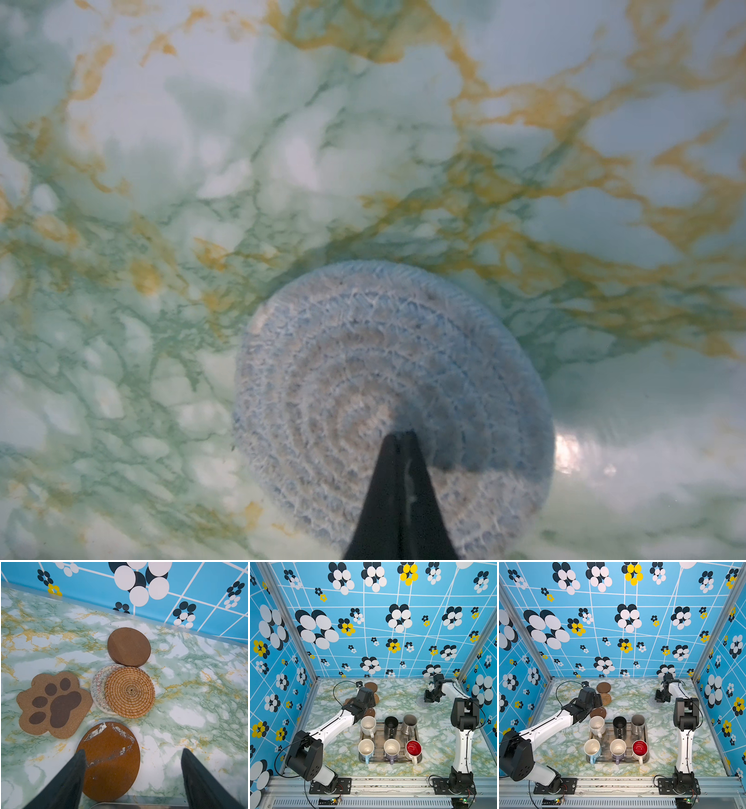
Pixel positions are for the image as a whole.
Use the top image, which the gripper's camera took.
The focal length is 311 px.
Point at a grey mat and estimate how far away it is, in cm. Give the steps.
Pixel: (360, 364)
Edge pixels: (236, 393), (552, 422)
Size in pixels = sqrt((552 - 236)**2 + (422 - 393)**2) = 317 px
Real size ~ 10.1 cm
Depth = focal length * real size / size in pixels = 311 * 10.1 / 317 = 9.9 cm
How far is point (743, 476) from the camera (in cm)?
7.7
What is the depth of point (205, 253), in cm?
10.8
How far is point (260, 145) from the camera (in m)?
0.094
